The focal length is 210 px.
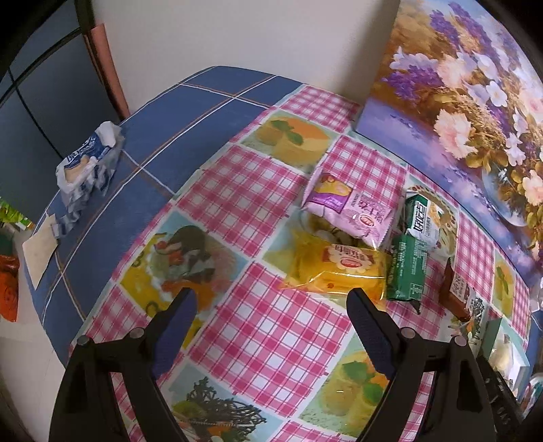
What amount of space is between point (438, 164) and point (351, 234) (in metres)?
0.229

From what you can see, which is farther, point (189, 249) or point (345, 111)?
point (345, 111)

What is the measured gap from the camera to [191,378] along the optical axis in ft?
0.539

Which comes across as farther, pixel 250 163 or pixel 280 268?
pixel 250 163

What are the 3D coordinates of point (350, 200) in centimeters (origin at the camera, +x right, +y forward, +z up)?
(8.4, 20.7, 3.5)

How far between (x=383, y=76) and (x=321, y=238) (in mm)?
274

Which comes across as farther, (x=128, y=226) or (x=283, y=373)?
(x=128, y=226)

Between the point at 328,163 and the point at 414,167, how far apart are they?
0.545 ft

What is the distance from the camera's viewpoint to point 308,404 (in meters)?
0.155

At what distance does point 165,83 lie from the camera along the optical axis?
61.2cm

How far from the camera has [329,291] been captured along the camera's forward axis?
0.583ft

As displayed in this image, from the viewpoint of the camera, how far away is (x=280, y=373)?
171 millimetres

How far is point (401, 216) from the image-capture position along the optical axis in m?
0.245

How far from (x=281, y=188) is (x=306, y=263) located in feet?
0.378

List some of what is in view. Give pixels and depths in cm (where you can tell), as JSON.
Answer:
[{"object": "yellow snack pack", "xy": [336, 269], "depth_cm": 16.7}, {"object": "flower painting", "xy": [475, 85]}, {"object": "dark green pack", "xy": [407, 269], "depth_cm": 18.8}, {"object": "white-green pack", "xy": [423, 218], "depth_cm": 21.5}, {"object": "tissue packet", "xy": [88, 163]}, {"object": "checked tablecloth", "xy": [272, 337], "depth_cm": 18.6}]

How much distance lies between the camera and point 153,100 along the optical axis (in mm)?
370

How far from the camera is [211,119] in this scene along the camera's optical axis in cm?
32.1

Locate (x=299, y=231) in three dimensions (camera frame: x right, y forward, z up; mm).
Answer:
(32, 234, 3)
